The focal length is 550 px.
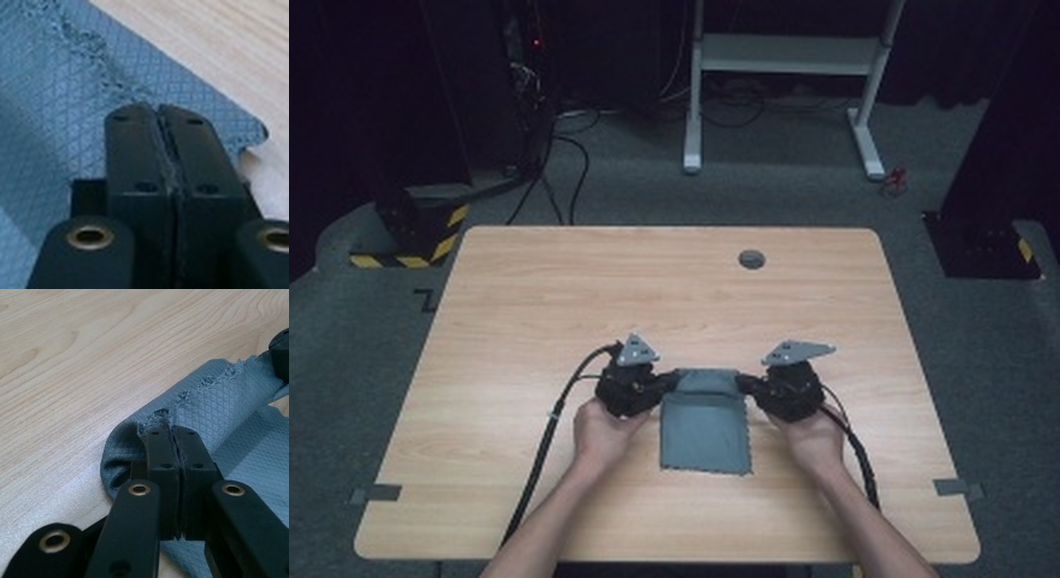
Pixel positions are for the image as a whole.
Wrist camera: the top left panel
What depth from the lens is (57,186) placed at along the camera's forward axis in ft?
0.45

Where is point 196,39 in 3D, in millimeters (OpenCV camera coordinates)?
(16, -33, 173)

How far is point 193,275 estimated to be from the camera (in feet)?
0.26

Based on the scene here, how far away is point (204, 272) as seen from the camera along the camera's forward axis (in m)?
0.08

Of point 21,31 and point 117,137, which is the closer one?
point 117,137

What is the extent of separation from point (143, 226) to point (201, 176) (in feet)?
0.04

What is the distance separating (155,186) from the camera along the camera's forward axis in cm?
7.9

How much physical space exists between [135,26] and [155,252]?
0.364 feet

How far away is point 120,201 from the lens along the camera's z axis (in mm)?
77

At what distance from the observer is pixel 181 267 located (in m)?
0.08

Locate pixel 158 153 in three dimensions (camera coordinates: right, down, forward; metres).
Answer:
(0.002, 0.001, 0.090)

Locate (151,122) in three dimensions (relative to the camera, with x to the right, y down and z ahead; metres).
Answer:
(0.001, -0.004, 0.099)

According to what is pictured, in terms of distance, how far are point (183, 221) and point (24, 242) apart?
0.203ft

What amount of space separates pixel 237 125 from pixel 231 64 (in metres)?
0.04

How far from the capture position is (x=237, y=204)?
0.257ft

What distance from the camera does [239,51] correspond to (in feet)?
0.56

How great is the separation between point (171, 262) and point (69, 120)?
38 millimetres

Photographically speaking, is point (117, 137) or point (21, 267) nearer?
point (117, 137)

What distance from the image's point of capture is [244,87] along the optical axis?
0.534 ft
